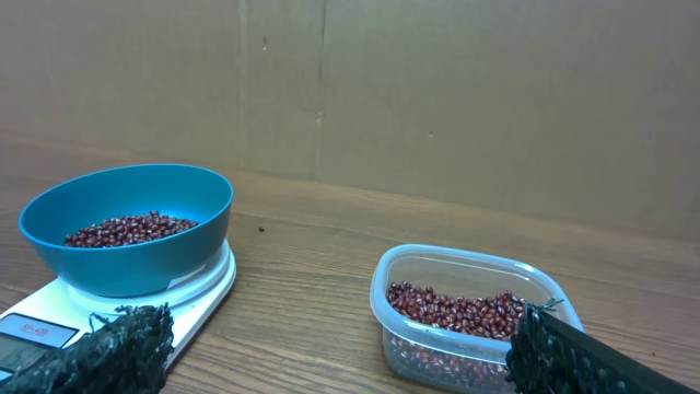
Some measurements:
Prompt: Is the bowl @ x=183, y=190 on the gripper's right or left side? Use a full sentence.
Response: Compared with the jaws, the bowl @ x=183, y=190 is off to the left.

Prompt: How deep is the bowl @ x=183, y=190 relative to the fingertips, in the gripper's pointing direction in millimetres? Use a full sentence.
Response: Depth-wise, along the approach, the bowl @ x=183, y=190 lies in front of the fingers by 293 mm.

Prompt: Horizontal alignment with the scale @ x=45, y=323 requires moving which way, left or right? Use a full sentence.
Response: Relative to my fingers, the scale is on my left.

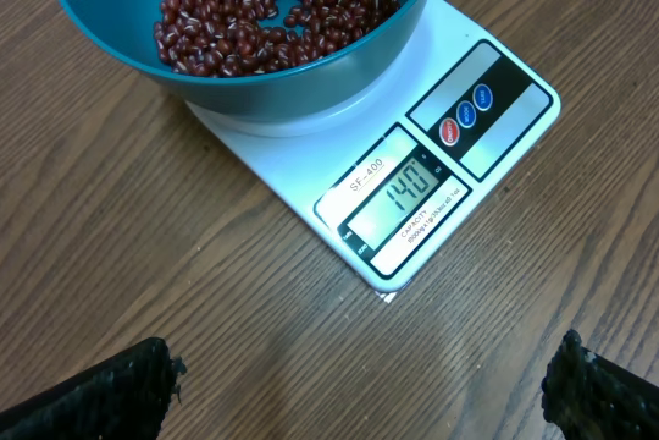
Prompt: Is the display @ x=397, y=197 on the gripper's right or left side? Use a full sentence.
Response: Compared with the jaws, the display @ x=397, y=197 is off to the right.

Prompt: How deep is the display @ x=397, y=197 relative to the fingertips, in the gripper's pointing direction in millimetres? Use a full sentence.
Response: Depth-wise, along the approach, the display @ x=397, y=197 lies in front of the fingers by 125 mm.

Prompt: Horizontal alignment with the bowl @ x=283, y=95 requires moving which way, left or right? Use a full sentence.
Response: Relative to my fingers, the bowl is on my left.

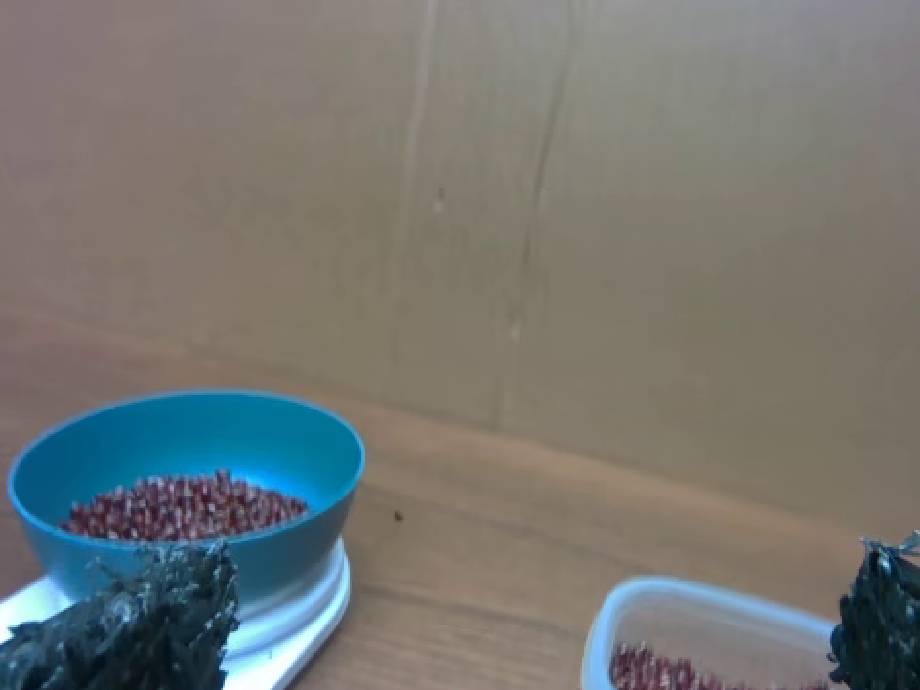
Prompt: Is the bowl @ x=186, y=432 on the gripper's right or left side? Use a full sentence.
Response: Compared with the jaws, the bowl @ x=186, y=432 is off to the left.

Prompt: How deep is the scale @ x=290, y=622 relative to the fingertips, in the gripper's pointing direction in millimetres? Use a full sentence.
Response: Depth-wise, along the approach, the scale lies in front of the fingers by 167 mm.

Prompt: Horizontal alignment with the scale requires moving which way, left or right? Use a full sentence.
Response: Relative to my fingers, the scale is on my left.

